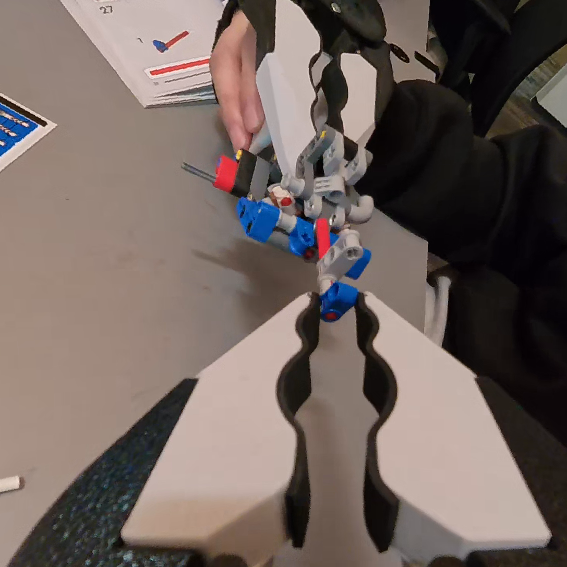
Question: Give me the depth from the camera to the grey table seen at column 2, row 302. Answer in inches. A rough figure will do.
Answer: 8 in

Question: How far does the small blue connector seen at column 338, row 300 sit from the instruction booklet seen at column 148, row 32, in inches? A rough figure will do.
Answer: 12 in

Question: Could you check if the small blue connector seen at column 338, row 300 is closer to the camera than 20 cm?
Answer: yes

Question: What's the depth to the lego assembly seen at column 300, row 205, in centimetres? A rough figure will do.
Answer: 19 cm

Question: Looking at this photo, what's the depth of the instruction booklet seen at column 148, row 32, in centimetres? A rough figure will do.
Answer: 35 cm

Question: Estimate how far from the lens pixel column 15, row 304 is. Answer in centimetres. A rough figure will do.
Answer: 21 cm

